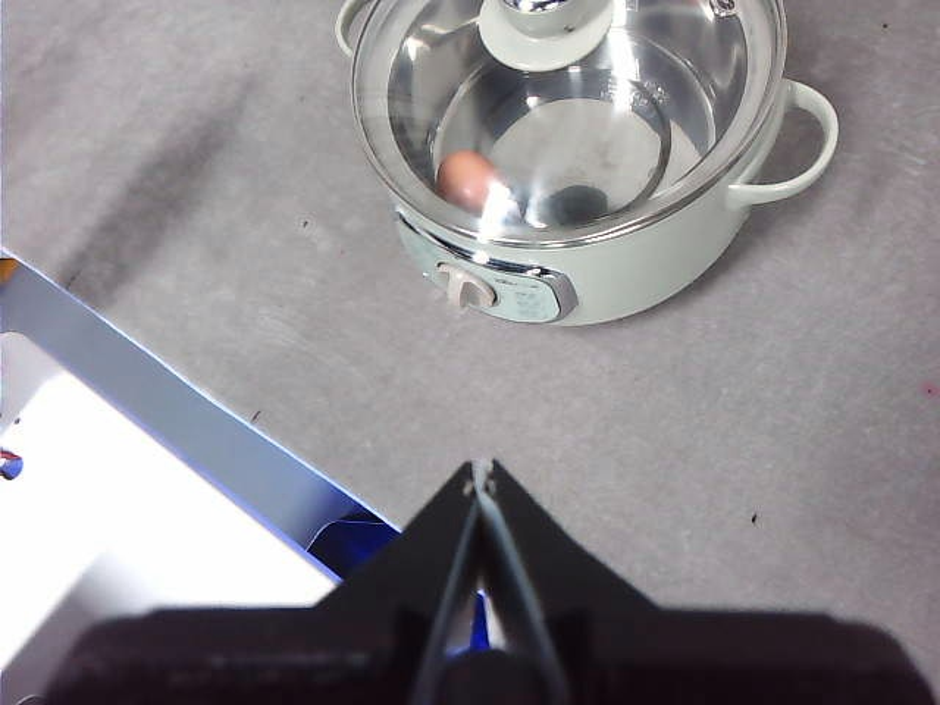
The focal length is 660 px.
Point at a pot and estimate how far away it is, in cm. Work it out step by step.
Pixel: (632, 265)
Endpoints: (370, 163), (829, 163)
Span in pixels = 829 - 370 = 459 px
True span ≈ 24.2 cm
Distance from the camera = focal length * true span / span in pixels = 660 * 24.2 / 459 = 34.8 cm
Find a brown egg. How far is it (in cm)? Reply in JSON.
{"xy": [467, 176], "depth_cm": 46.4}
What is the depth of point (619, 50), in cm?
45.2
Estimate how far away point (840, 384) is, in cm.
42.0
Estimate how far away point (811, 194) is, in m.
0.461
